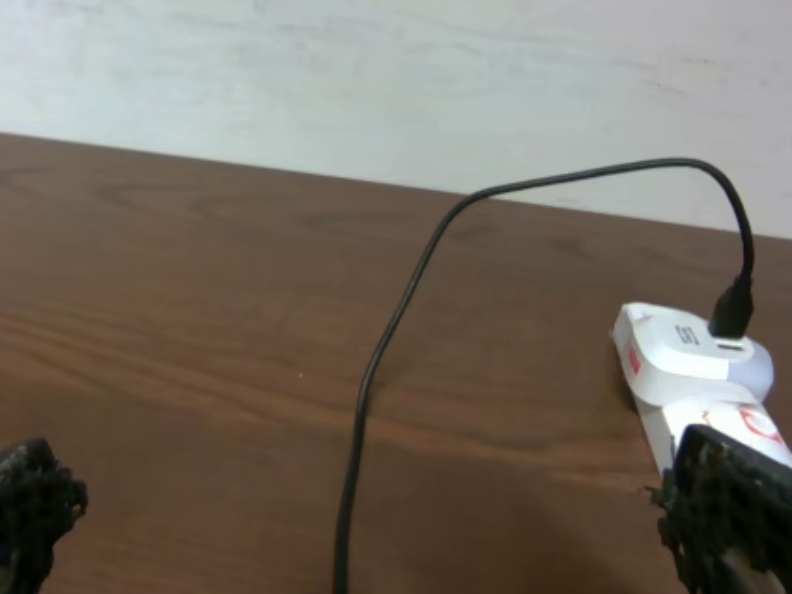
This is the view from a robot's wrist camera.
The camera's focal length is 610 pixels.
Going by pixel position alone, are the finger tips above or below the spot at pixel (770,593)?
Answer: Above.
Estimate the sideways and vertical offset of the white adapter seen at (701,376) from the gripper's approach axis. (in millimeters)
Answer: Right by 180 millimeters, down by 111 millimeters.
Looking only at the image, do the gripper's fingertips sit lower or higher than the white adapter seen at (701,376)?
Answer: Lower.
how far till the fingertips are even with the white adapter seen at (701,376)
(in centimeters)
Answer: 19.2 centimeters.
